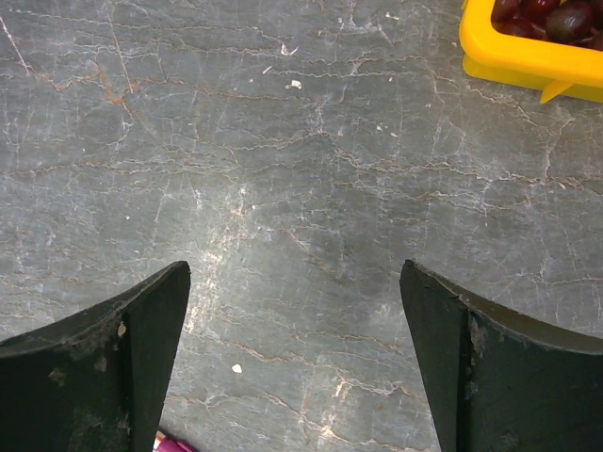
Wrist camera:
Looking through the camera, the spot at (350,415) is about 9.9 in away.
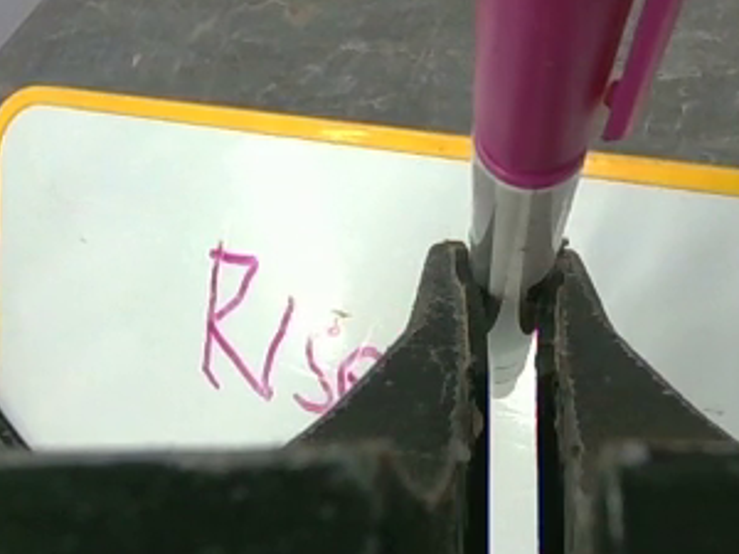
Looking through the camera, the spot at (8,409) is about 13.1 in away.
